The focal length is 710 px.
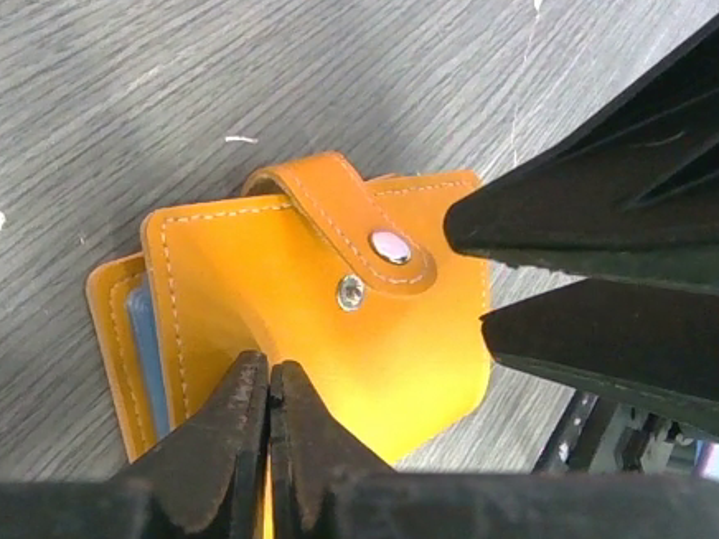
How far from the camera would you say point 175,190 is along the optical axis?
5.89 inches

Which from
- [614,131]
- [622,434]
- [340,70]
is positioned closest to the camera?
[614,131]

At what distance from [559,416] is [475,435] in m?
0.065

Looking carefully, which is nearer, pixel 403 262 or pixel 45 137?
pixel 45 137

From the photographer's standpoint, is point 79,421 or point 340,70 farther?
point 340,70

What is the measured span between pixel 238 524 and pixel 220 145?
103 millimetres

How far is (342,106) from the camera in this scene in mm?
191

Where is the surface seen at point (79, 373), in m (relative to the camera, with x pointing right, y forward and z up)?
(-0.054, 0.133, -0.020)

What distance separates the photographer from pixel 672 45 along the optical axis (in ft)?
1.272

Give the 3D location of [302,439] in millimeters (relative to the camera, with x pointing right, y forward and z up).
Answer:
(-8, 95, -23)

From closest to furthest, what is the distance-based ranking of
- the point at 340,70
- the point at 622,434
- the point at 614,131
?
1. the point at 614,131
2. the point at 340,70
3. the point at 622,434

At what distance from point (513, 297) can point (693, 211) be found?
0.486 ft

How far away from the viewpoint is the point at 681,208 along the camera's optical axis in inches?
4.82

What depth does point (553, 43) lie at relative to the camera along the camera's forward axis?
284mm

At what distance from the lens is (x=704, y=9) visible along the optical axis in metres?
0.431

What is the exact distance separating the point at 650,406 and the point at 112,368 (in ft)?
0.355

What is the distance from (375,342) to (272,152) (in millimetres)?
52

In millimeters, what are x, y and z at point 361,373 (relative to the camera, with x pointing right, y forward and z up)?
(0, 168, -24)

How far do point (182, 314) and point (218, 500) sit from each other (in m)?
0.067

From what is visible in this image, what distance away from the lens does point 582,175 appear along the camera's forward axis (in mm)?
140

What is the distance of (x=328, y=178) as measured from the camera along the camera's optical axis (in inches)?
6.13

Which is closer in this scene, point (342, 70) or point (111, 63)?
point (111, 63)

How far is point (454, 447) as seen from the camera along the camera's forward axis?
239 mm
